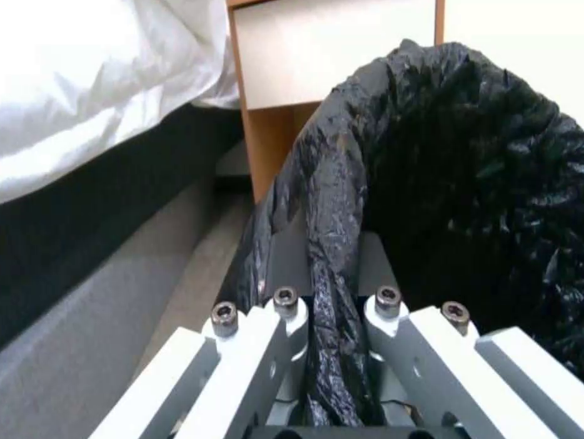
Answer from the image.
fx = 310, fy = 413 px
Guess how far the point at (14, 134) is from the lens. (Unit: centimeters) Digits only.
28.6
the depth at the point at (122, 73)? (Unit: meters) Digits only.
0.391
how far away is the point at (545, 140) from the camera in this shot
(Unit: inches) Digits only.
7.2
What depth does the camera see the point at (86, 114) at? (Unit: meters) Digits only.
0.356
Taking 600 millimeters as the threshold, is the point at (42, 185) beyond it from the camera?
no
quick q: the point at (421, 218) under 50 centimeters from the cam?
yes
